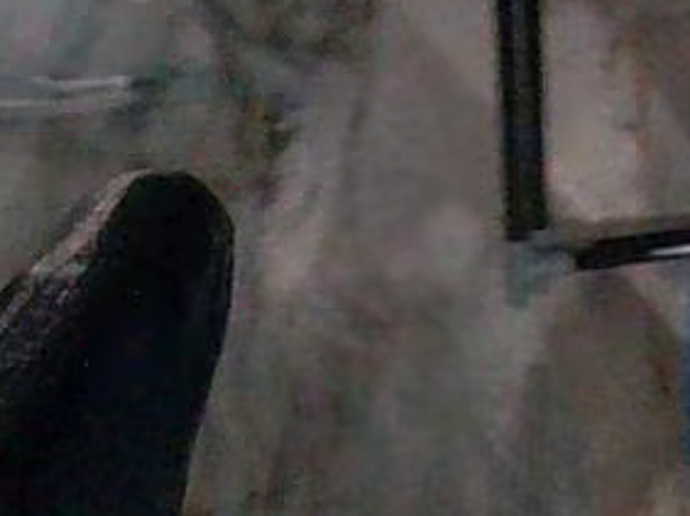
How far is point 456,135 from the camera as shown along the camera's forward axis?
94.6 centimetres

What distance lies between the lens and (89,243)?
0.275 ft

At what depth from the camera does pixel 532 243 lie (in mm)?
784

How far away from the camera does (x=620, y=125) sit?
0.940 meters

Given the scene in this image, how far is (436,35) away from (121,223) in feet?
3.190

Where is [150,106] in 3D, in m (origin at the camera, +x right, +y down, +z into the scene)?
(-0.186, -0.150, 0.999)

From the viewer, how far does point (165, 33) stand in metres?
1.042

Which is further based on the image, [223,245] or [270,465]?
[270,465]

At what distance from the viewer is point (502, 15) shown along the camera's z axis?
71.1 cm

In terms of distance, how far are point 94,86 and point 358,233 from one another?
0.312 m

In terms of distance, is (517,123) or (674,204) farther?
(674,204)

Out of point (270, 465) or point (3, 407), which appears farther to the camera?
point (270, 465)

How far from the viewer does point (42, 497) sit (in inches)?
2.61

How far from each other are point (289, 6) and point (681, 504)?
0.639 metres

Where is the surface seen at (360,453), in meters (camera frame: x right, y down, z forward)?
(0.015, 0.149, 0.781)

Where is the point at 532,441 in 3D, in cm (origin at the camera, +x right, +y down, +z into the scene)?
(14.7, 14.2, 77.3)

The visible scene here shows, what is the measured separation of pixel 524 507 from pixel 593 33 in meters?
0.515

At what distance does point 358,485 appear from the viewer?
76.8 centimetres

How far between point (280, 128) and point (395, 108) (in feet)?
0.367

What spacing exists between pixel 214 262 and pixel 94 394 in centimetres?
2.4

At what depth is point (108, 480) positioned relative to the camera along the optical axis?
75 mm

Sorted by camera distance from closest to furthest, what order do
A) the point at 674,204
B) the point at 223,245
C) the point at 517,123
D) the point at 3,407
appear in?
the point at 3,407, the point at 223,245, the point at 517,123, the point at 674,204

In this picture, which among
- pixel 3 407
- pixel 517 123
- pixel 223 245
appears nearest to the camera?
pixel 3 407
